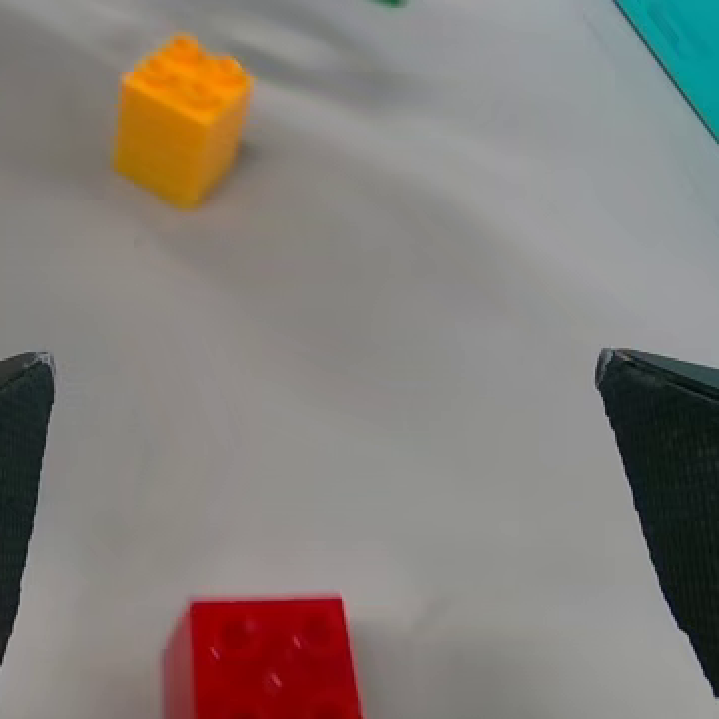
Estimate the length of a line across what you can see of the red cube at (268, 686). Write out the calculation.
Physical size ≈ 3.5 cm
Edges: (165, 689), (357, 685)
Apparent size = √((357 - 165)² + (689 - 685)²) = 192 px
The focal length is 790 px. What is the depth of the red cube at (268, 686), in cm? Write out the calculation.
Depth = focal length × physical size / apparent size = 790 × 3.5 / 192 = 14.4 cm
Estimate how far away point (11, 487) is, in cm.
8.4
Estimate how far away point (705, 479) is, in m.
0.08
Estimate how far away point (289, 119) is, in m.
0.29
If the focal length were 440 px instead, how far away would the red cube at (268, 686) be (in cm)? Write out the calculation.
Depth = focal length × physical size / apparent size = 440 × 3.5 / 192 = 8.0 cm
